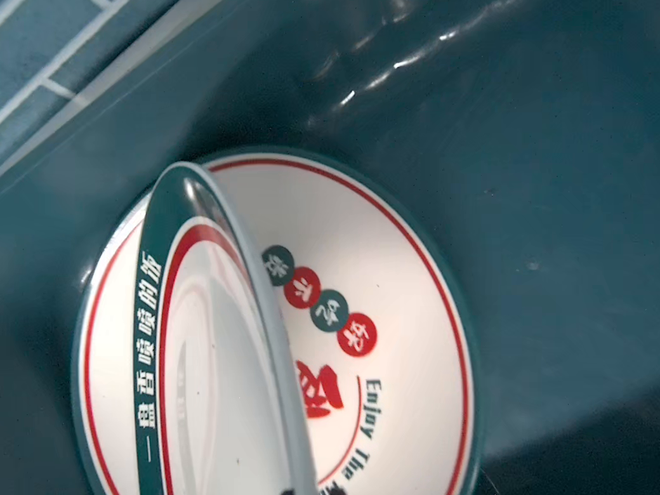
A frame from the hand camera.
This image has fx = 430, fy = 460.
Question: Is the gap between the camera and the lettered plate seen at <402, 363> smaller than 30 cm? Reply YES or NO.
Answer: YES

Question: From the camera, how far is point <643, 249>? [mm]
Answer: Somewhere near 179 mm.

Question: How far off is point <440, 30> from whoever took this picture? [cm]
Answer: 20.1 cm or so.

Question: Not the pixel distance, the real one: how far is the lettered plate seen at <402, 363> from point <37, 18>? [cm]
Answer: Around 25.7 cm, point to point.

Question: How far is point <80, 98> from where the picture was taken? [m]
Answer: About 0.282 m from the camera.

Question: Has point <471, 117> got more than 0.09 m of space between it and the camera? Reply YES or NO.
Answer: YES

